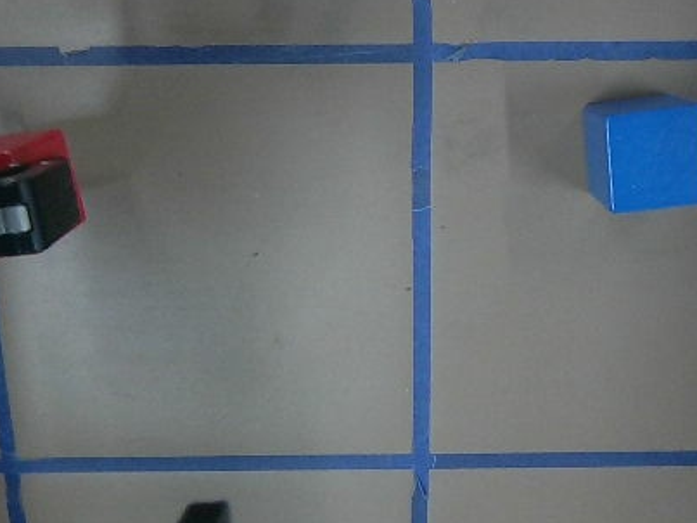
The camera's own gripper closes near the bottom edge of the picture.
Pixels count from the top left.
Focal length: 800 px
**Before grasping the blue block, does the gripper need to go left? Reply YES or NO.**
NO

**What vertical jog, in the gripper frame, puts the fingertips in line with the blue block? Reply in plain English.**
Offset is 75mm up.

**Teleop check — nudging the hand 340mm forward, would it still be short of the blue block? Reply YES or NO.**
NO

